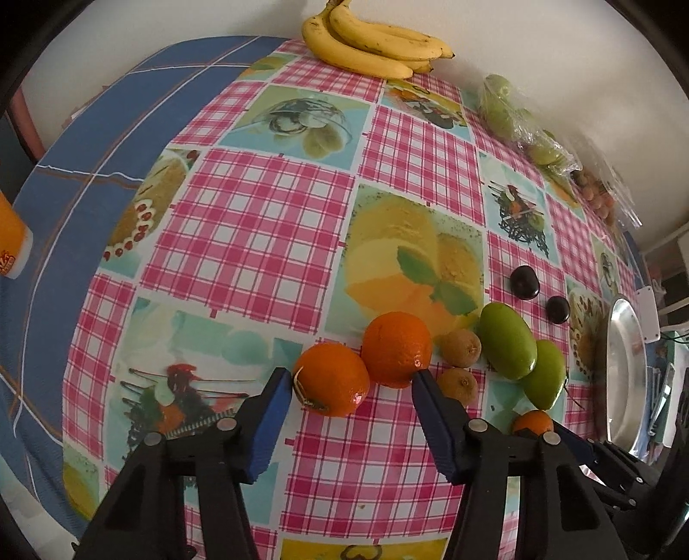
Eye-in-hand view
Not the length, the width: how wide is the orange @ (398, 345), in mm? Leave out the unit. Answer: 34
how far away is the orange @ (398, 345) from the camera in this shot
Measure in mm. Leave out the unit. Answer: 119
